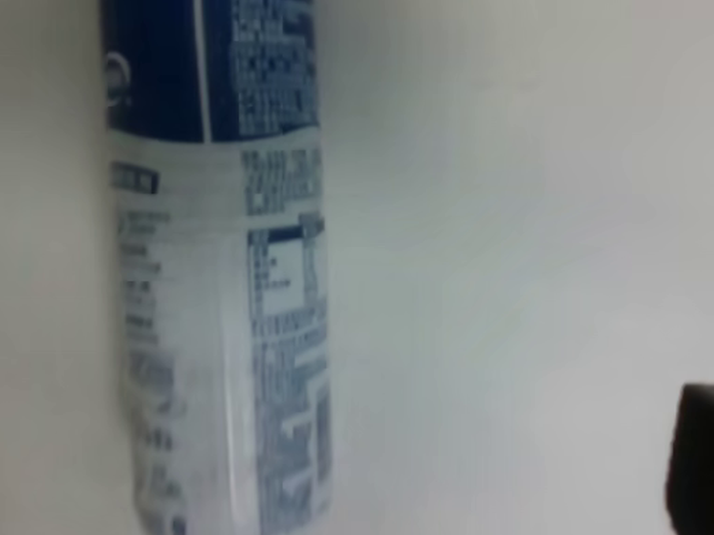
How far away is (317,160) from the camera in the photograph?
188 millimetres

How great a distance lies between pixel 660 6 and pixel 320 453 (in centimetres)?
13.5

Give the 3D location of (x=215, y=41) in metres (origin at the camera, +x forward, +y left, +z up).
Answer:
(0.163, 0.027, 0.043)

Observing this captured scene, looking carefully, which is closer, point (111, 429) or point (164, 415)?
point (164, 415)

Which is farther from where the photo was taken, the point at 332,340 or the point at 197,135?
the point at 332,340

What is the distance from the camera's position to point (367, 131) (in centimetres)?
21.0

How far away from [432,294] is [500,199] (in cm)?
3.0

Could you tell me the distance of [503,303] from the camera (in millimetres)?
221

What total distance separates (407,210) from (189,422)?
0.076m

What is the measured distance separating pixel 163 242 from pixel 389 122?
6.8 centimetres

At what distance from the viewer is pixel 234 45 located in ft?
0.538

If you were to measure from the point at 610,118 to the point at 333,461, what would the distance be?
11.7 centimetres

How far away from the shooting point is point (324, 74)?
206mm

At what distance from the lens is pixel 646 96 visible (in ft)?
0.683

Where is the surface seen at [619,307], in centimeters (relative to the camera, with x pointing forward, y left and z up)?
(22.2, -7.0, -1.1)

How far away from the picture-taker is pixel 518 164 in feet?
0.696

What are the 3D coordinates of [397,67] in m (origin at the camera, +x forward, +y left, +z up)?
(0.206, -0.010, 0.049)

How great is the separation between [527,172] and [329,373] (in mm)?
71

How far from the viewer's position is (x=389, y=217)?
21.5cm

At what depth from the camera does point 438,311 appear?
0.221 m

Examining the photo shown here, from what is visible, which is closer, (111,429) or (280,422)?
(280,422)
